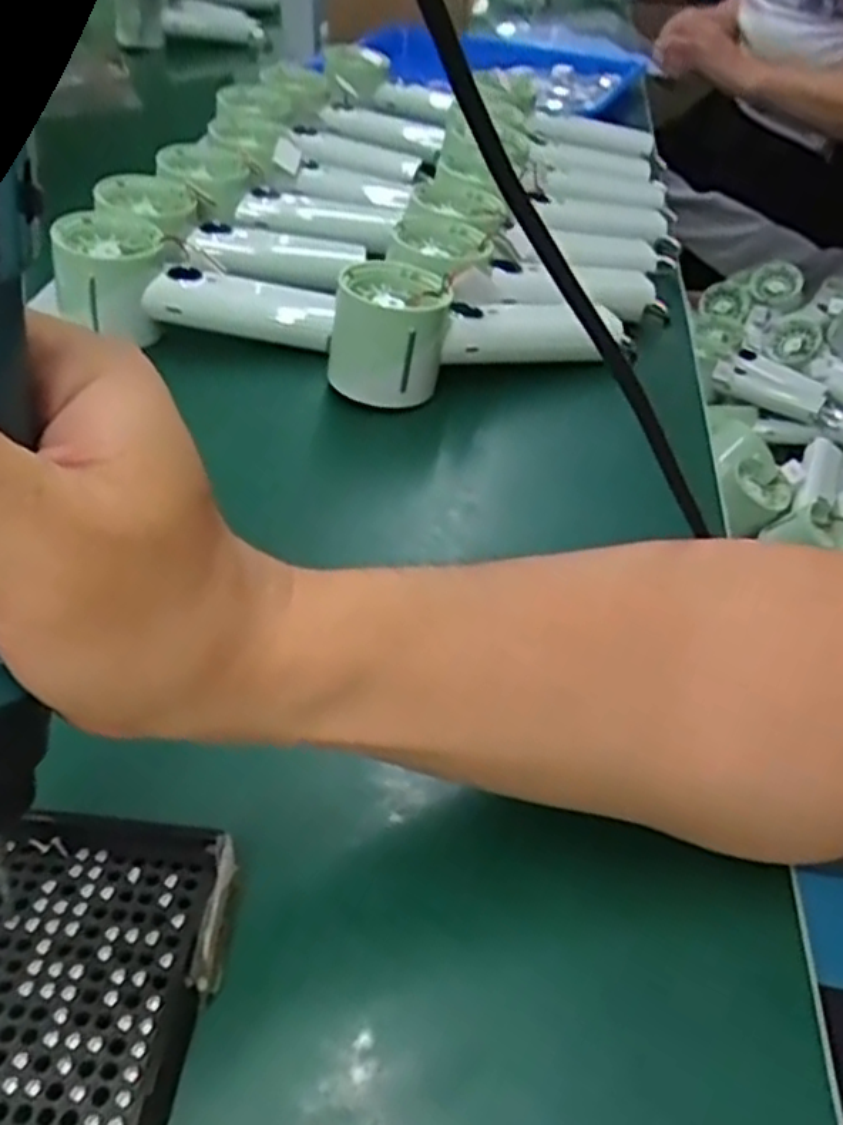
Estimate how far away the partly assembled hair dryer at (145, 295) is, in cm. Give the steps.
Endpoints: (52, 253), (328, 347)
Physical size ≈ 17.6 cm
Apparent size = √((328 - 52)² + (347 - 253)²) = 292 px
Focal length ≈ 890 px
Depth = focal length × physical size / apparent size = 890 × 17.6 / 292 = 53.6 cm
